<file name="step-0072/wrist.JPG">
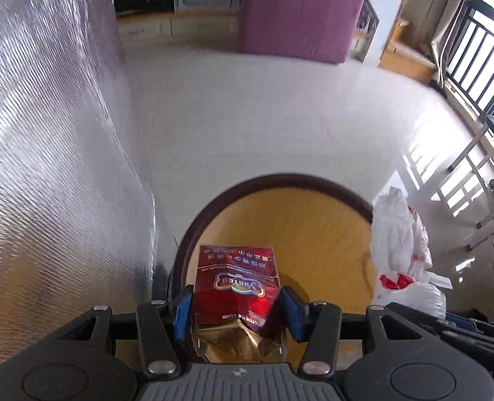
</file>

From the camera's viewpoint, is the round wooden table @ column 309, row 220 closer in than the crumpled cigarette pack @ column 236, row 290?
nope
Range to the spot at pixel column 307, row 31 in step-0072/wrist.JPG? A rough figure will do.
Around 1.36 meters.
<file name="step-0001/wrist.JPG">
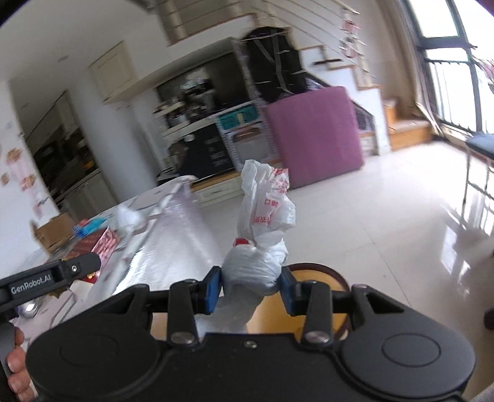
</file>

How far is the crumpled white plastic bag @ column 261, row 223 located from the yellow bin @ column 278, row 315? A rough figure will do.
The distance is about 0.54 meters.
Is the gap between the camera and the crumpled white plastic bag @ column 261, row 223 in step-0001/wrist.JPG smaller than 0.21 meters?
yep
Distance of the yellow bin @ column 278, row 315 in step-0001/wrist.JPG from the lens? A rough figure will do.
0.59 meters, roughly.
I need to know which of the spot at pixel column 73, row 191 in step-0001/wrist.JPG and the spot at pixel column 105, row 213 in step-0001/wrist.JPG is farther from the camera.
The spot at pixel column 73, row 191 in step-0001/wrist.JPG is the farther one.
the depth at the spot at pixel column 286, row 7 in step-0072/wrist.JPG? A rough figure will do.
Estimated at 1.22 meters.
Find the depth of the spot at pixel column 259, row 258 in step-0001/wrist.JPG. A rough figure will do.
0.12 meters from the camera.
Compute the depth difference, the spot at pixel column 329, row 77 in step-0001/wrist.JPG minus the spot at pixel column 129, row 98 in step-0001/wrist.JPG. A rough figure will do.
Estimated -0.42 meters.
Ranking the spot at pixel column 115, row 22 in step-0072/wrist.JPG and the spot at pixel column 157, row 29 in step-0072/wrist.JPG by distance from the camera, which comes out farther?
The more distant is the spot at pixel column 157, row 29 in step-0072/wrist.JPG.
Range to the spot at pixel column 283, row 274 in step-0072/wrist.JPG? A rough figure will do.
Maybe 0.47 meters.
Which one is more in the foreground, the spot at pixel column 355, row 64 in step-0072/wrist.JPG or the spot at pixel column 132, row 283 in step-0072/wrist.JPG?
The spot at pixel column 132, row 283 in step-0072/wrist.JPG is in front.
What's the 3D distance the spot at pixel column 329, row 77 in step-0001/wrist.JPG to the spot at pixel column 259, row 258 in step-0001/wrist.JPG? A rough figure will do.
Roughly 2.09 meters in a straight line.
